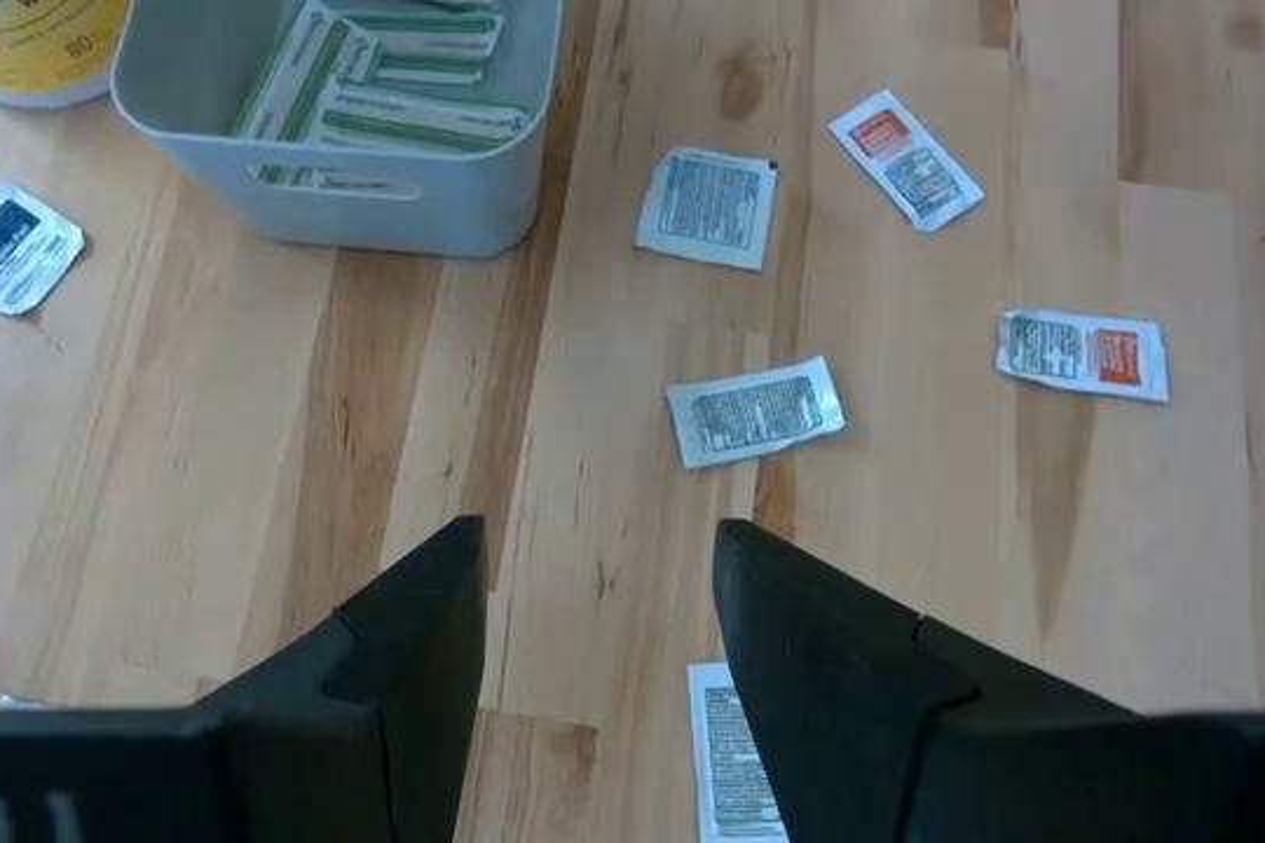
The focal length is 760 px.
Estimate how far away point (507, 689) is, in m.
0.265
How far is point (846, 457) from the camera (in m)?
0.281
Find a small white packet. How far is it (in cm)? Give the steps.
Position in the image: (881, 136)
Edges: (857, 106), (956, 216)
Apparent span = √((956 - 857)² + (216 - 106)²) = 148 px
True span ≈ 6.1 cm
Depth = focal length · true span / apparent span = 760 · 6.1 / 148 = 31.3 cm
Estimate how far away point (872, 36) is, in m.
0.324
